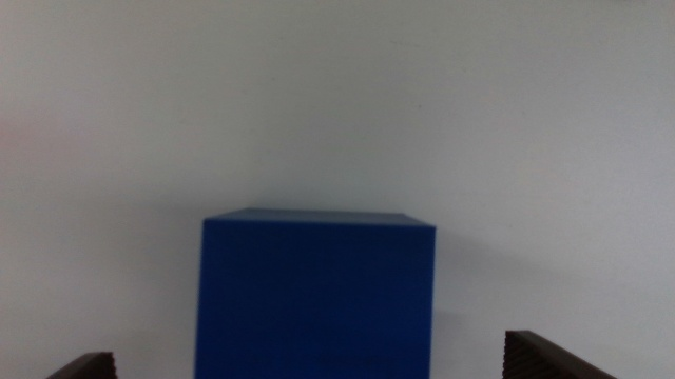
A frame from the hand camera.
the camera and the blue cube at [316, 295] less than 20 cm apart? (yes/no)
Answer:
Yes.
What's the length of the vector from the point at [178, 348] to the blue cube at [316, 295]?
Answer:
Estimated: 7.6 cm.
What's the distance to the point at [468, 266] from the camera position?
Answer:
About 16.3 cm from the camera.
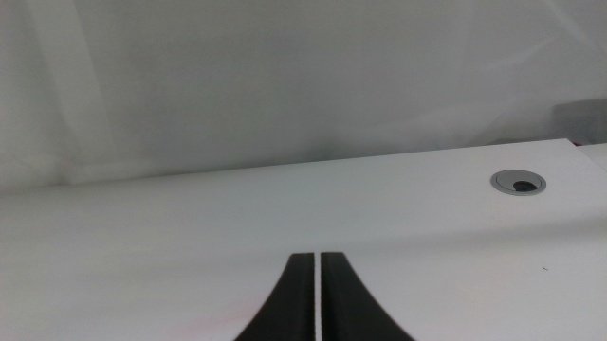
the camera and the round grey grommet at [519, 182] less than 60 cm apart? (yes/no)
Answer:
Yes.
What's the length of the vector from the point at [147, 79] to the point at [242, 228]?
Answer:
Estimated: 23.4 cm.
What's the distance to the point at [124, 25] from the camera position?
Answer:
About 50.9 cm from the camera.
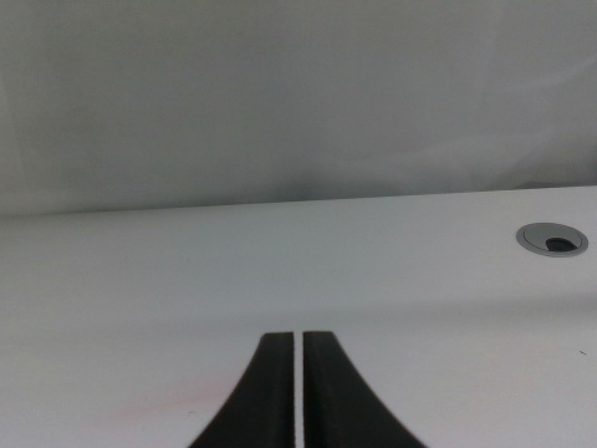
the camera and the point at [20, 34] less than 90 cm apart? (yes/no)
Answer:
Yes.
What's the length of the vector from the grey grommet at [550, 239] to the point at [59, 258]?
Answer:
Estimated: 43.7 cm.
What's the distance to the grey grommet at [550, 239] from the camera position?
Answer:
About 49.2 cm from the camera.
